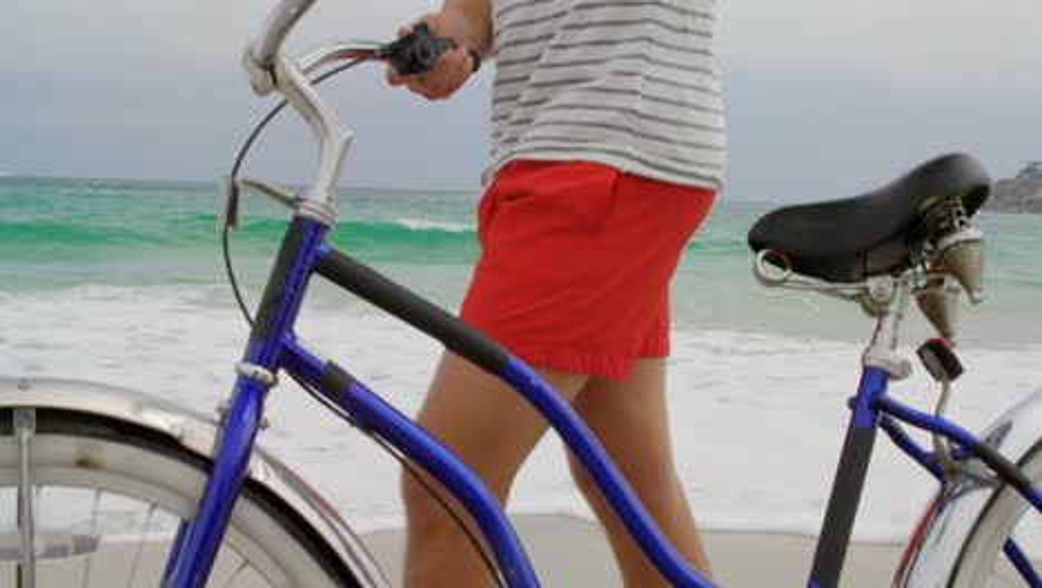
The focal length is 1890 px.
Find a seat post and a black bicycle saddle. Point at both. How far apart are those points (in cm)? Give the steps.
Seat post: at (887, 326), depth ≈ 218.6 cm
Black bicycle saddle: at (871, 221), depth ≈ 216.4 cm
Difference across the image ≈ 12.2 cm
Depth difference = 218.6 - 216.4 = 2.2 cm
Distance = √(difference across the image² + depth difference²) = √(12.2² + 2.2²) = 12.4 cm
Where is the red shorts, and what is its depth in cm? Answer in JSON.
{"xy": [580, 263], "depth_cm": 210.0}
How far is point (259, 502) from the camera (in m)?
1.831
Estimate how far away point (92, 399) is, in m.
1.774
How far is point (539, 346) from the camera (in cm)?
210.7
